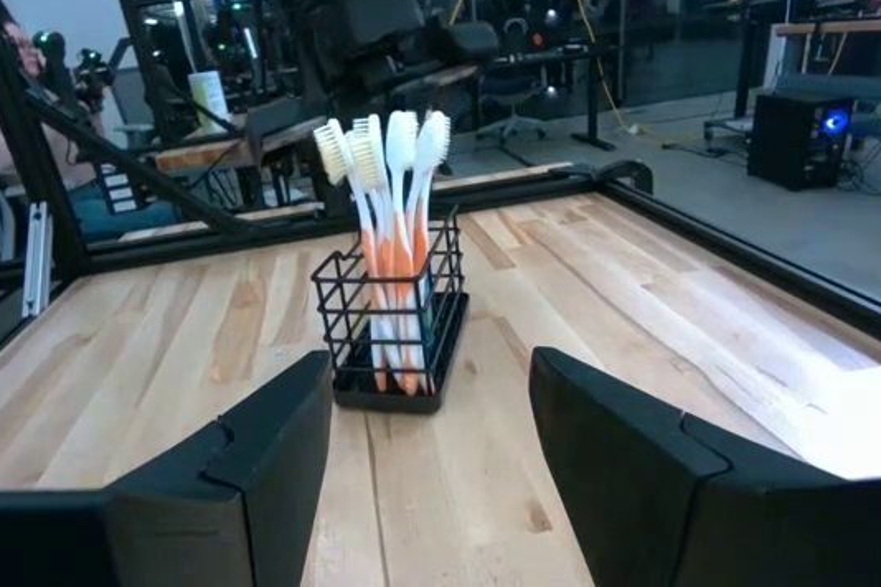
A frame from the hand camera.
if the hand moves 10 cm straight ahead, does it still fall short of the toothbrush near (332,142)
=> Yes
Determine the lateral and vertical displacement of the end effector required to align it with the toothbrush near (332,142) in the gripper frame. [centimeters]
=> Left: 4.3 cm, up: 2.4 cm
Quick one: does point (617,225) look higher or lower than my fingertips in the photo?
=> Higher
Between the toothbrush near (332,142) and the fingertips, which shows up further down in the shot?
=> The fingertips
